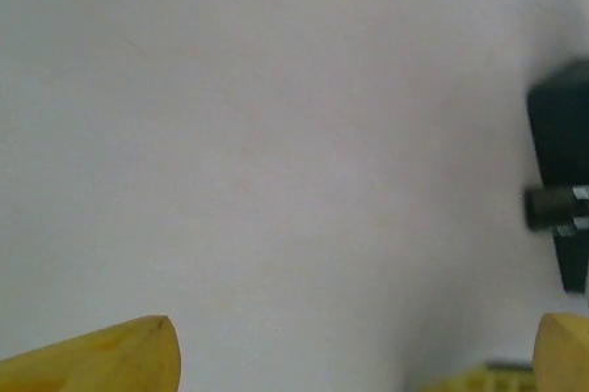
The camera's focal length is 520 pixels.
Question: Distance from the jaw tips to the padlock at pixel (579,207) along the approach axis? Answer in millimetres.
Answer: 233 millimeters

Question: How far to the side of the end effector does the padlock at pixel (579,207) lie? Answer in millimetres.
Answer: right by 156 millimeters

